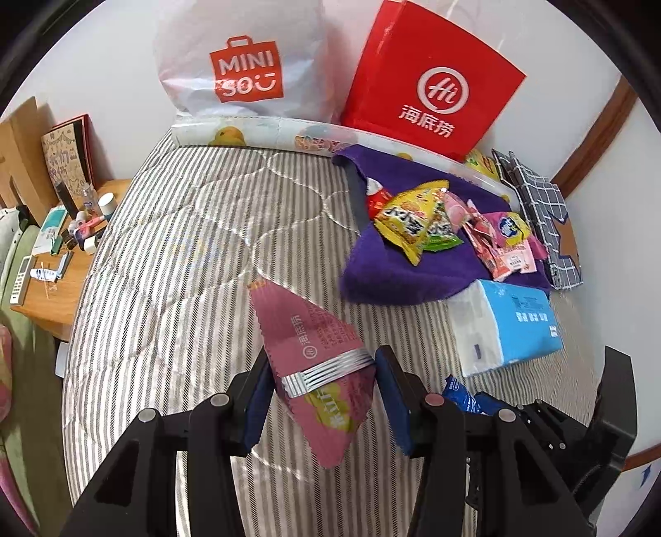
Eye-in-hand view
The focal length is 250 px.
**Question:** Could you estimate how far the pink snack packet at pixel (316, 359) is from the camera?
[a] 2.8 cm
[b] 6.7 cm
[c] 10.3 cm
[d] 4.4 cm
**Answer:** c

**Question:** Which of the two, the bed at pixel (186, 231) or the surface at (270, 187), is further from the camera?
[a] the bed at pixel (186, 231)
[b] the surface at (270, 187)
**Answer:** b

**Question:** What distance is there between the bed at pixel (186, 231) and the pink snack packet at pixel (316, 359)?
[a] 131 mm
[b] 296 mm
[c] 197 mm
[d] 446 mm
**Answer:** c

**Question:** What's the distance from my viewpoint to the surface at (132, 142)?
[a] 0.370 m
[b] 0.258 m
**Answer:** a

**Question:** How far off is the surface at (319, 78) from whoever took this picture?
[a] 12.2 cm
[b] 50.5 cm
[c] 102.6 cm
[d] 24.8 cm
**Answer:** d

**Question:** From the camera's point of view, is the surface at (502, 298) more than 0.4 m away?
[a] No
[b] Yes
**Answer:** a

